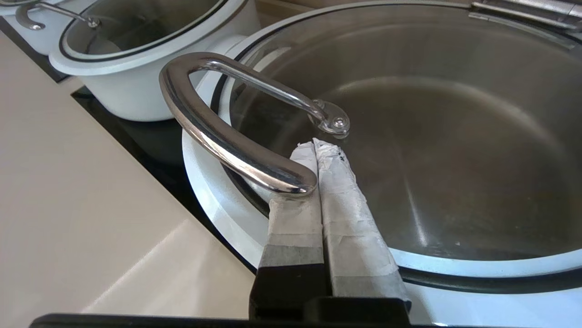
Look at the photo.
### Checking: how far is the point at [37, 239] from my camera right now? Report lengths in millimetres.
384 millimetres

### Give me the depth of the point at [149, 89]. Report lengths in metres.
0.428 metres

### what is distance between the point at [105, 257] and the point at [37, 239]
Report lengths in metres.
0.125 metres

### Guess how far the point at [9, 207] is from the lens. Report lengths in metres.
0.435 metres

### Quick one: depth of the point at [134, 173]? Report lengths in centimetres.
41.9 centimetres

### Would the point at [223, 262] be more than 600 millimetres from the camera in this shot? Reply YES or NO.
NO

